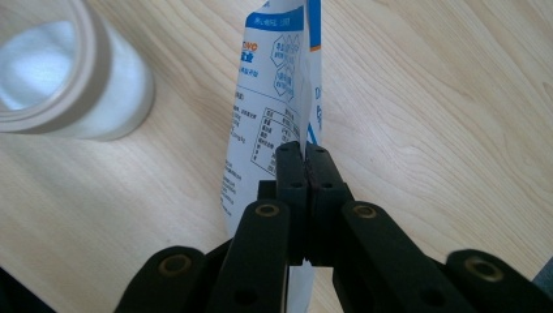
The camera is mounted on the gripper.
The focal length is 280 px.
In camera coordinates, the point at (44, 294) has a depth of 0.21 metres.
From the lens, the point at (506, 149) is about 0.26 metres away.
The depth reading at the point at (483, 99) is 0.25 metres.
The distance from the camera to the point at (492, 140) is 0.25 metres.
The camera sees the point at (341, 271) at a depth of 0.08 metres.
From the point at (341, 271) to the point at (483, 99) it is 0.26 metres.
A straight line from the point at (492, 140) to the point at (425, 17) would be 0.13 metres long.
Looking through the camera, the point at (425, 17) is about 0.24 metres away.
